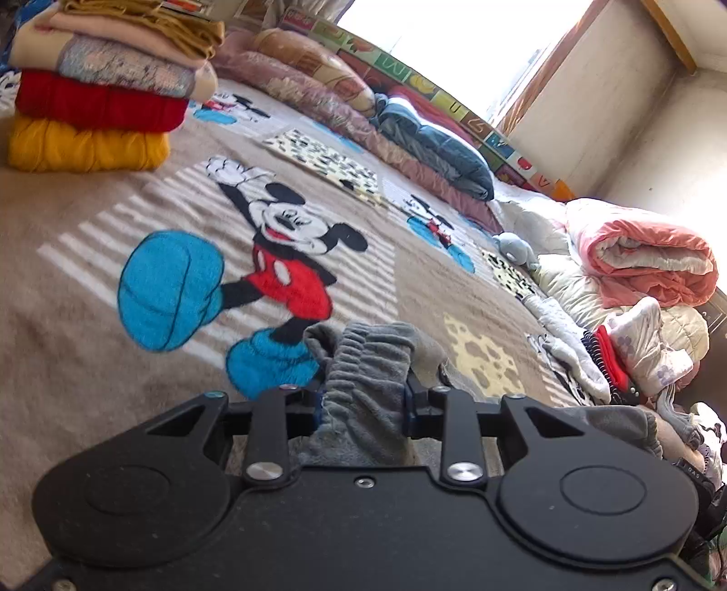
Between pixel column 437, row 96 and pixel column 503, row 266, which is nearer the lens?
That's pixel column 503, row 266.
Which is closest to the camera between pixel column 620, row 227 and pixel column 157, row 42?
Pixel column 157, row 42 is closest.
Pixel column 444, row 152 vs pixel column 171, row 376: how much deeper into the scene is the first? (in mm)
1041 millimetres behind.
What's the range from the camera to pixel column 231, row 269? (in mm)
Looks like 265 millimetres.
